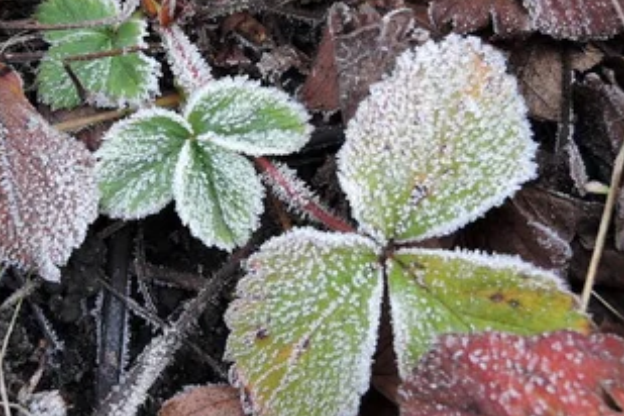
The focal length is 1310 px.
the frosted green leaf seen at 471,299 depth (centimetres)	28.5
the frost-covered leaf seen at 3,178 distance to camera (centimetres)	30.6
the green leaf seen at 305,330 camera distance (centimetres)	28.8
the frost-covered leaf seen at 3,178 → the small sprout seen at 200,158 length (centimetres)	4.7
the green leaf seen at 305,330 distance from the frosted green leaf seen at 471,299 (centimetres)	3.7
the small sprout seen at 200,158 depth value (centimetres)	30.5
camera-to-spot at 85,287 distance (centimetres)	31.9
